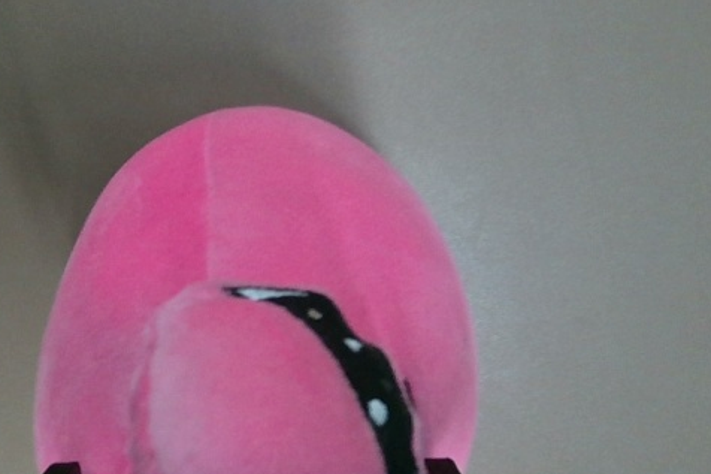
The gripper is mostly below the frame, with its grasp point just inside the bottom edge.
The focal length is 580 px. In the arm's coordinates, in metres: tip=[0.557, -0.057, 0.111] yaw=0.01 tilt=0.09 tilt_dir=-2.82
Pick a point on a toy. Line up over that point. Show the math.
Toy: at (256, 362)
Spot straight below the gripper: (253, 470)
Error right in the picture ≈ 0.005 m
Error up in the picture ≈ 0.041 m
Picture right, in the arm's axes = (cos(yaw), sin(yaw)) = (cos(0.01), sin(0.01)) = (1.000, 0.010)
Picture up, in the arm's axes = (-sin(yaw), cos(yaw)) = (-0.010, 1.000)
Move = error right × picture right + error up × picture up = 0.005 × (1.000, 0.010) + 0.041 × (-0.010, 1.000) = (0.005, 0.041) m
Target = tip + move = (0.557, -0.057) + (0.005, 0.041) = (0.562, -0.016) m
Distance to move = √(0.005² + 0.041²) = 0.041 m
Lined up to begin with (within 0.02 m)? 0.041 ≥ 0.02, so no
